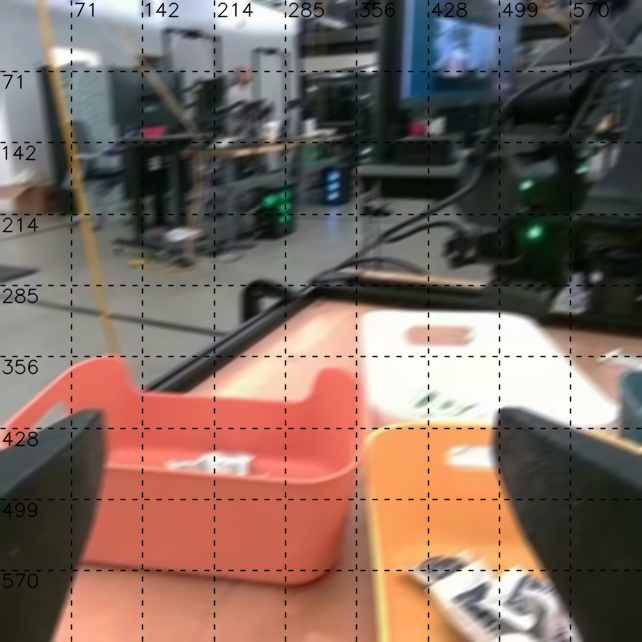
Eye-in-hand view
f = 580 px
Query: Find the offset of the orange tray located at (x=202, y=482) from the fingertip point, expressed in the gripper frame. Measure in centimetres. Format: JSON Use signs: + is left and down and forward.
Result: {"left_cm": 3.0, "down_cm": 10.8, "forward_cm": 13.6}
